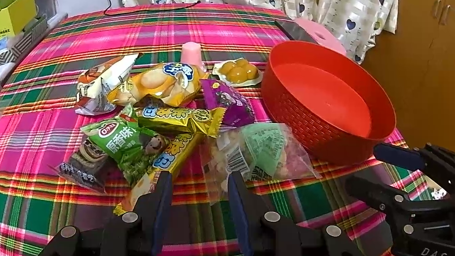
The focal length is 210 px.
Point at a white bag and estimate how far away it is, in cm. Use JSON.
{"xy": [105, 83], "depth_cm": 21.3}
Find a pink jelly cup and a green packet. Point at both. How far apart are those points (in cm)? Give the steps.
Pink jelly cup: at (192, 55), depth ≈ 29.3 cm
Green packet: at (129, 144), depth ≈ 17.7 cm
Offset in the image plane ≈ 13.1 cm
Depth offset = 29.3 − 17.7 = 11.6 cm
Straight-line distance = √(offset in the image plane² + depth offset²) = √(13.1² + 11.6²) = 17.5 cm
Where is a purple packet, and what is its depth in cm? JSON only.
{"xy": [227, 100], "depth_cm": 20.9}
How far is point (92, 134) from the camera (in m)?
0.17
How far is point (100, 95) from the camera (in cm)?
20.1
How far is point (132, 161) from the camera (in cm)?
18.2
